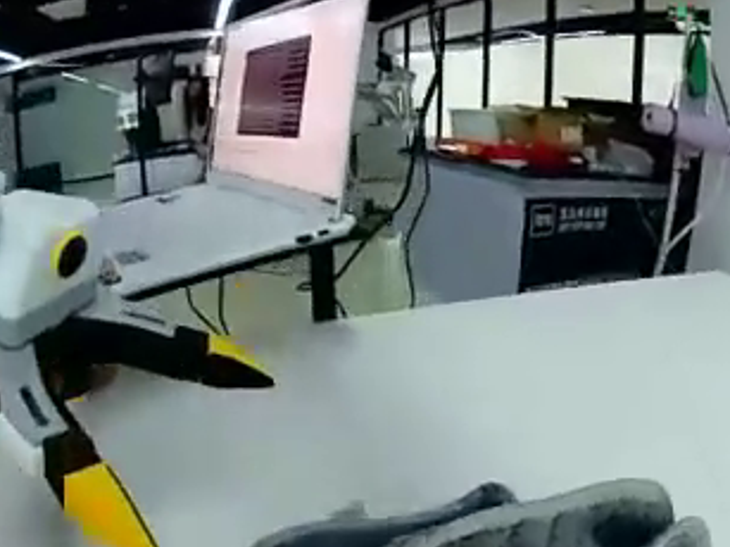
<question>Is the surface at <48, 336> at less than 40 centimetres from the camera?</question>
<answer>yes</answer>
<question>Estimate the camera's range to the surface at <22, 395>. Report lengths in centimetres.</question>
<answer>19.1 centimetres</answer>
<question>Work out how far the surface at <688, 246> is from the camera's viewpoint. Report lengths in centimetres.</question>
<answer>221.0 centimetres</answer>
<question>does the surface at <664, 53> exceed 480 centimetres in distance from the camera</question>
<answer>no</answer>
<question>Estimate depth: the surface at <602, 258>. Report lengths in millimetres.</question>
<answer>2156 millimetres</answer>
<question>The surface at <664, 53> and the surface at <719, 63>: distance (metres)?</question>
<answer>0.781 metres</answer>
